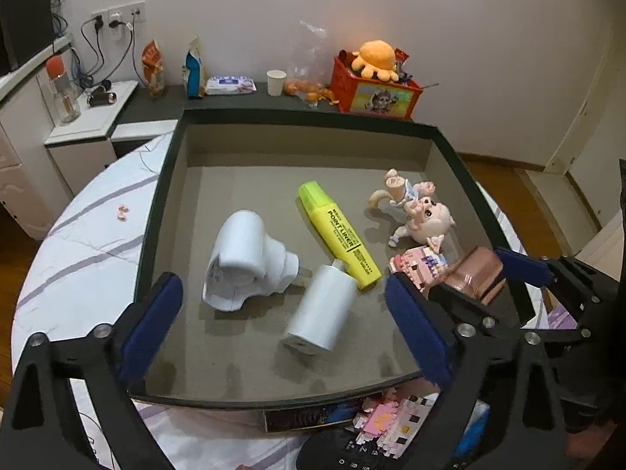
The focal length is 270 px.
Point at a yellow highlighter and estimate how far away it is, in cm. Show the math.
Location: (338, 233)
Endpoints: (325, 244), (351, 225)
Apparent span = sqrt((351 - 325)**2 + (244 - 225)**2) = 32 px
True span ~ 2.6 cm
Depth = focal length * true span / apparent span = 270 * 2.6 / 32 = 21.9 cm
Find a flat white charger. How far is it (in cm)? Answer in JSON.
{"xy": [323, 316], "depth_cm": 13.9}
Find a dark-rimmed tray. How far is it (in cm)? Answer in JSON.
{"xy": [154, 218], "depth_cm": 15.7}
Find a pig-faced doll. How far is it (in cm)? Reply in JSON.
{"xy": [416, 212], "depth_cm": 19.8}
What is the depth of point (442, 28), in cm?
86.6
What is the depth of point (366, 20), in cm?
86.2
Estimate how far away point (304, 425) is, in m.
0.119
